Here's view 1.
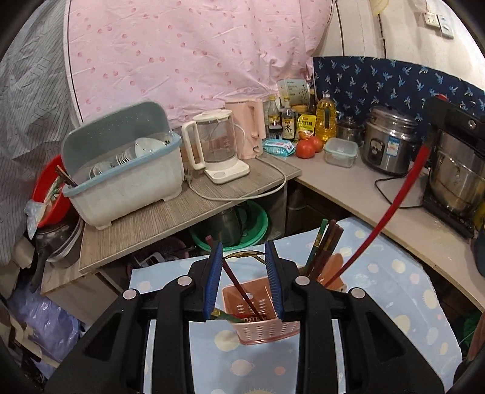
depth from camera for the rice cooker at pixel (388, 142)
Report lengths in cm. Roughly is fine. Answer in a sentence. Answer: The rice cooker at pixel (388, 142) is at a depth of 53 centimeters.
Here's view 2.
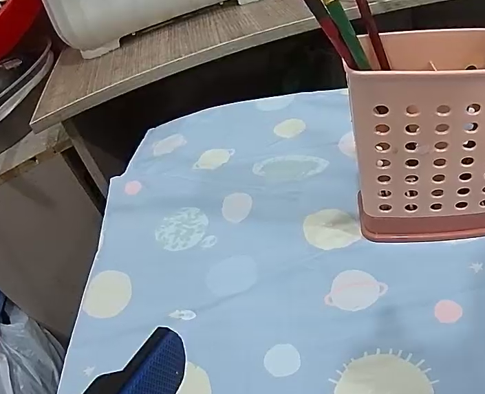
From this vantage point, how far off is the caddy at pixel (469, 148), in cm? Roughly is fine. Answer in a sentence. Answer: Looking through the camera, the caddy at pixel (469, 148) is about 24 centimeters away.
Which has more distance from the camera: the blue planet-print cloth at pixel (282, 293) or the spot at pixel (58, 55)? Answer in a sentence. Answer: Out of the spot at pixel (58, 55) and the blue planet-print cloth at pixel (282, 293), the one further from the camera is the spot at pixel (58, 55).
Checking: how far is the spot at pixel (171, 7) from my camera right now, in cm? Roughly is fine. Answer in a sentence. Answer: The camera depth at the spot at pixel (171, 7) is 59 centimeters.
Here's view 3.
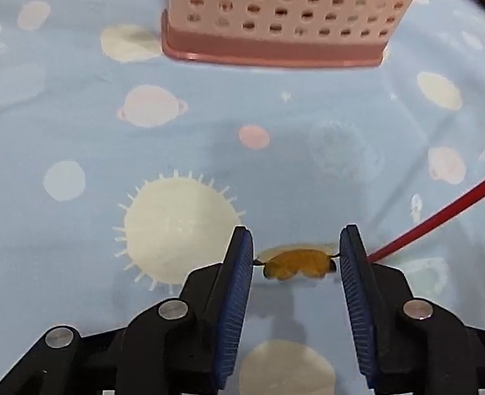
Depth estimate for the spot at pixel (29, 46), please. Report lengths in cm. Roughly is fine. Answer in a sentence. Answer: The range from the camera to the spot at pixel (29, 46) is 24 centimeters.
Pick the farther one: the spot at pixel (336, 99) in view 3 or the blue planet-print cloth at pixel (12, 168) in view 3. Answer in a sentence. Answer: Between the blue planet-print cloth at pixel (12, 168) in view 3 and the spot at pixel (336, 99) in view 3, the one that lies farther from the camera is the spot at pixel (336, 99) in view 3.
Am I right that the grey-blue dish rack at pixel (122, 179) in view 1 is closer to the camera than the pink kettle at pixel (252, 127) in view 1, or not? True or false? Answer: True.
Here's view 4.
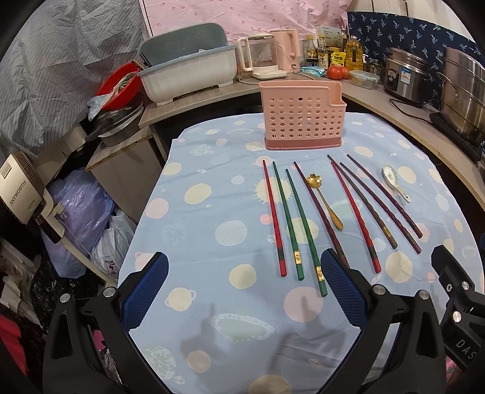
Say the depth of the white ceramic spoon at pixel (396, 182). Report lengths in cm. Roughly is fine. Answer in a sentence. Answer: From the look of it, the white ceramic spoon at pixel (396, 182) is 28 centimeters from the camera.
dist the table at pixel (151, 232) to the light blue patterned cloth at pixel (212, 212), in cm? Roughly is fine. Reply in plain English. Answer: Straight-line distance, the table at pixel (151, 232) to the light blue patterned cloth at pixel (212, 212): 11 centimeters.
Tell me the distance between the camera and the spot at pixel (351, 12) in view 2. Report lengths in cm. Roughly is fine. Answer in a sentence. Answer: The range from the camera to the spot at pixel (351, 12) in view 2 is 53 centimeters.
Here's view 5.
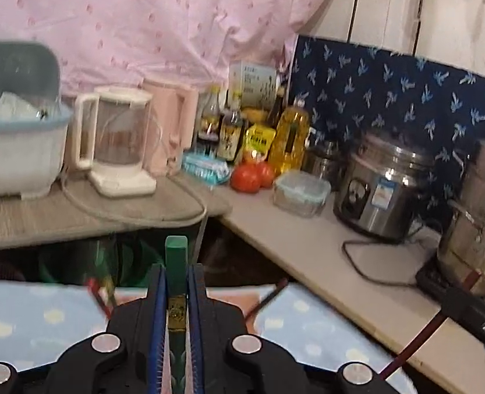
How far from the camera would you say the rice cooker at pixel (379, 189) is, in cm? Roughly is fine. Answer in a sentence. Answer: The estimated depth of the rice cooker at pixel (379, 189) from the camera is 89 centimeters.
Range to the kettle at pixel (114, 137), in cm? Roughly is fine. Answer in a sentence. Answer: From the viewpoint of this photo, the kettle at pixel (114, 137) is 77 centimeters away.
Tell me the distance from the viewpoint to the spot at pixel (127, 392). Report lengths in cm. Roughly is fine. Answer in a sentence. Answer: The depth of the spot at pixel (127, 392) is 7 centimeters.
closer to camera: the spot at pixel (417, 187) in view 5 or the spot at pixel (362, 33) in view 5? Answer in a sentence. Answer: The spot at pixel (417, 187) in view 5 and the spot at pixel (362, 33) in view 5 differ in depth, and the closer of them is the spot at pixel (417, 187) in view 5.
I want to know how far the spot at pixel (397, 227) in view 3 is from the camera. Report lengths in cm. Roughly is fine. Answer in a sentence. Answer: From the lens, the spot at pixel (397, 227) in view 3 is about 22 centimeters away.
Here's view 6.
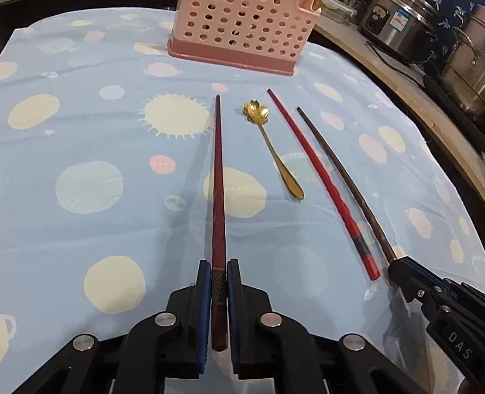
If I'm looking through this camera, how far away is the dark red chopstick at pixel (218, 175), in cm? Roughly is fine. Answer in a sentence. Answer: The dark red chopstick at pixel (218, 175) has a depth from the camera of 19 centimeters.
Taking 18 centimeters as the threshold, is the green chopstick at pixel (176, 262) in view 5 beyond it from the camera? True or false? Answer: False.
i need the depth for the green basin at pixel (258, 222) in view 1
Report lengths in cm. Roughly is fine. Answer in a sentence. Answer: Measured from the camera, the green basin at pixel (258, 222) in view 1 is 81 centimeters away.
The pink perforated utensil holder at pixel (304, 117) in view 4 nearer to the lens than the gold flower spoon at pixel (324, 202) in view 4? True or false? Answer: False.
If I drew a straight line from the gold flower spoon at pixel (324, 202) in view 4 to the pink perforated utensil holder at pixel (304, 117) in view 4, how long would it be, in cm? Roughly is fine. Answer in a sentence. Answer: distance from the gold flower spoon at pixel (324, 202) in view 4 to the pink perforated utensil holder at pixel (304, 117) in view 4 is roughly 18 centimeters
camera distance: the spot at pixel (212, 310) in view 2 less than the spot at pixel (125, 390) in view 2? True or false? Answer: False.
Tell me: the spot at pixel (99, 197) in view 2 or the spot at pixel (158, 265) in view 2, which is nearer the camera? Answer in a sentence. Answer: The nearer to the camera, of the spot at pixel (99, 197) in view 2 and the spot at pixel (158, 265) in view 2, is the spot at pixel (158, 265) in view 2.
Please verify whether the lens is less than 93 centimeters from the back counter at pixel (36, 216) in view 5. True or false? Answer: True.
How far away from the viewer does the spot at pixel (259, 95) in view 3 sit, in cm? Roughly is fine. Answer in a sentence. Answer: The spot at pixel (259, 95) in view 3 appears at a camera distance of 26 centimeters.
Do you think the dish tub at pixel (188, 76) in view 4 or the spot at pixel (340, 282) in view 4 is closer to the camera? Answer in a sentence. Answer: The dish tub at pixel (188, 76) in view 4 and the spot at pixel (340, 282) in view 4 differ in depth, and the closer of them is the spot at pixel (340, 282) in view 4.
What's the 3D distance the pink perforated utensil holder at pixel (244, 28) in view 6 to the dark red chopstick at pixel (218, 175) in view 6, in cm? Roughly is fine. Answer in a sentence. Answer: The pink perforated utensil holder at pixel (244, 28) in view 6 and the dark red chopstick at pixel (218, 175) in view 6 sit about 22 centimeters from each other.
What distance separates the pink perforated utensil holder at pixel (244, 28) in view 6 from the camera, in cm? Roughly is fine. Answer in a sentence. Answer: From the look of it, the pink perforated utensil holder at pixel (244, 28) in view 6 is 29 centimeters from the camera.
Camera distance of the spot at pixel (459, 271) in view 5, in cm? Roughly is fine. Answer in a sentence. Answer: Measured from the camera, the spot at pixel (459, 271) in view 5 is 68 centimeters away.
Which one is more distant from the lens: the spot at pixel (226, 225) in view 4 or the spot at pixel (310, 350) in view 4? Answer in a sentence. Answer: Between the spot at pixel (226, 225) in view 4 and the spot at pixel (310, 350) in view 4, the one lying at greater depth is the spot at pixel (226, 225) in view 4.
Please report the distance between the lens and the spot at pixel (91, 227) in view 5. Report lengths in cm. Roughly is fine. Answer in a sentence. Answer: From the lens, the spot at pixel (91, 227) in view 5 is about 63 centimeters away.
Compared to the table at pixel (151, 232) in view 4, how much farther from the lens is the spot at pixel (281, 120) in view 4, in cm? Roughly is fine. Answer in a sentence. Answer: Relative to the table at pixel (151, 232) in view 4, the spot at pixel (281, 120) in view 4 is further back by 7 centimeters.
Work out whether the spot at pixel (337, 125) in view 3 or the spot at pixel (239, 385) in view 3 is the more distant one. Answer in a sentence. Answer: Seen from the camera, of the spot at pixel (337, 125) in view 3 and the spot at pixel (239, 385) in view 3 the further one is the spot at pixel (337, 125) in view 3.
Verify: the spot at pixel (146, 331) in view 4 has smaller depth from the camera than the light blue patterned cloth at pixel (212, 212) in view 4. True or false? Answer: True.
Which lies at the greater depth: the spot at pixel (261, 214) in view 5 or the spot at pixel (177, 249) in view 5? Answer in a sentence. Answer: For the spot at pixel (261, 214) in view 5 versus the spot at pixel (177, 249) in view 5, the deeper object is the spot at pixel (261, 214) in view 5.
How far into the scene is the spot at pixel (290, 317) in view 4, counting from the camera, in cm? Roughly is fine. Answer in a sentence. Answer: The spot at pixel (290, 317) in view 4 sits 18 centimeters from the camera.
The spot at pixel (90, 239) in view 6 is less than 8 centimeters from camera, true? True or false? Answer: False.
